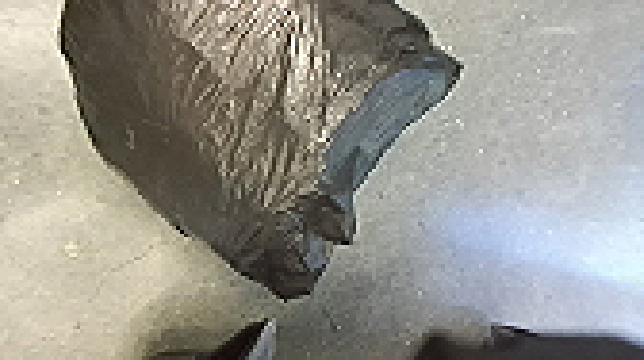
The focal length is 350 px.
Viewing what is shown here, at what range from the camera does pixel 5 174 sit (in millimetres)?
364

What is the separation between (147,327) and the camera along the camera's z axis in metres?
0.421

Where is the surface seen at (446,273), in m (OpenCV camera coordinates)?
(0.220, 0.165, 0.613)

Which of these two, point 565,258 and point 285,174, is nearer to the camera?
point 285,174

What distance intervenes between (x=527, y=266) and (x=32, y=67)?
860 mm

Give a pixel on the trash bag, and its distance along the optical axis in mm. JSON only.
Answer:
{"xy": [220, 116], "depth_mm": 237}

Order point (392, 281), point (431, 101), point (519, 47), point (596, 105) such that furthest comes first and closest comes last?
point (596, 105) > point (519, 47) > point (392, 281) > point (431, 101)

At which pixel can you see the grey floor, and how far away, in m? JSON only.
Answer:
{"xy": [519, 181], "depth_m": 0.691}

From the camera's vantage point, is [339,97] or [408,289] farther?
[408,289]

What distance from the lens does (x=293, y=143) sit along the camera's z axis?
0.244 metres

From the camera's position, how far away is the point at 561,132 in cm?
74.3

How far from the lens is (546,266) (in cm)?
74.3

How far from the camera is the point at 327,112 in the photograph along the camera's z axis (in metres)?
0.246

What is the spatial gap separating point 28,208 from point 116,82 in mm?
235

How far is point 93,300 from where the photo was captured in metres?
0.399

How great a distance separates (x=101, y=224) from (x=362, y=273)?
1.168 feet

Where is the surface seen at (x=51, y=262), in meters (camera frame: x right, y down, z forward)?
(-0.298, 0.091, 0.383)

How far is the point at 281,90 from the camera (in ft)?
0.786

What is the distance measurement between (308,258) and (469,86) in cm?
48.4
